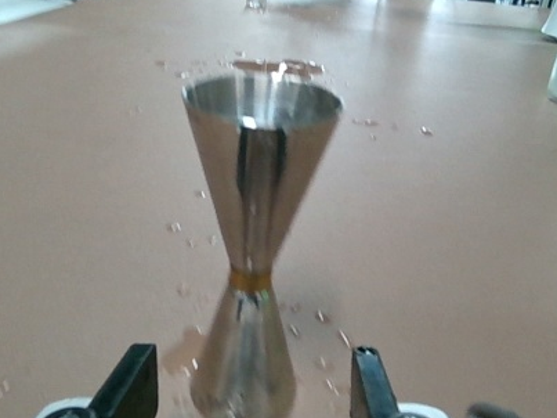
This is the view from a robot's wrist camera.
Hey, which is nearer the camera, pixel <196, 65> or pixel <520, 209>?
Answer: Pixel <520, 209>
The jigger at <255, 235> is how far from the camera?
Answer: 6.4 inches
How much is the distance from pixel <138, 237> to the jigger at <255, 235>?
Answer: 6.2 inches
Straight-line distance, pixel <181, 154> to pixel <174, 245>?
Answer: 5.1 inches
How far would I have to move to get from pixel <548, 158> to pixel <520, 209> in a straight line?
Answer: 4.9 inches
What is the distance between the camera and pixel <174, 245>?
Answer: 11.7 inches
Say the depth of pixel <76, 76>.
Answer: 22.6 inches
